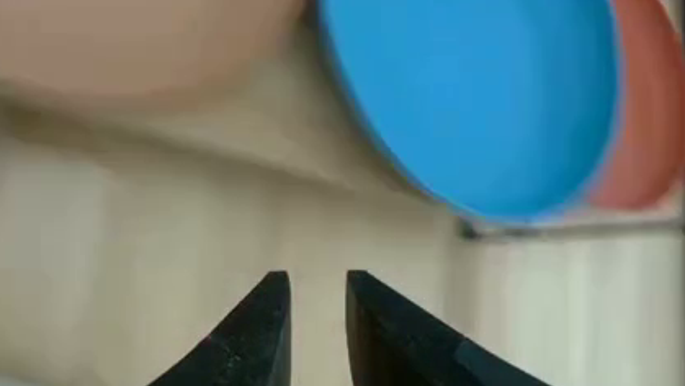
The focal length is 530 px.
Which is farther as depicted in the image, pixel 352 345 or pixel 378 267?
pixel 378 267

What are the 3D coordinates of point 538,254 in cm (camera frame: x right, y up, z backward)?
(13.2, -4.2, -38.1)

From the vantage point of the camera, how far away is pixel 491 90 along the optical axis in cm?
29.2

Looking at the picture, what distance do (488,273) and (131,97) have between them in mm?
253

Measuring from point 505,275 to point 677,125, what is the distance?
21.3 centimetres

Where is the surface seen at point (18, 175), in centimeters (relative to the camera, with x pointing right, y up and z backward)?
(-13.7, 0.7, -20.7)

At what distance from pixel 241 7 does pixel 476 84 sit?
134mm

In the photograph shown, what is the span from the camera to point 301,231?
28.1cm

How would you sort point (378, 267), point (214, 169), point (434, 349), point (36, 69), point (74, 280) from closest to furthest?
point (434, 349)
point (36, 69)
point (74, 280)
point (214, 169)
point (378, 267)

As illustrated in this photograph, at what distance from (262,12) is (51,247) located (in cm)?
13.4

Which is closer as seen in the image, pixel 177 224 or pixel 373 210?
pixel 177 224

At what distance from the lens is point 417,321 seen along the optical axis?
82 mm

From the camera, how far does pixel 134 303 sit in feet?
0.763

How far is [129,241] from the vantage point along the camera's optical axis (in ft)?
0.759

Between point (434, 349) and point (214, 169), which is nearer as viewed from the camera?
point (434, 349)

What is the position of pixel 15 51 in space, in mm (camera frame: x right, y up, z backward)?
(-110, 48, -166)

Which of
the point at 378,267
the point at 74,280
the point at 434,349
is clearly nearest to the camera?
the point at 434,349

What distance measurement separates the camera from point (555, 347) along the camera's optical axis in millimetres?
380

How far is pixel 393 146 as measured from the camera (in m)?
0.240

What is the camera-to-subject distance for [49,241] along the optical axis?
21.2cm

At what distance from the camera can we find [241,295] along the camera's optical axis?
0.262 metres

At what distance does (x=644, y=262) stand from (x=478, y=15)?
27.3cm

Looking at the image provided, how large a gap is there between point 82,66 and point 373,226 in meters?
0.181
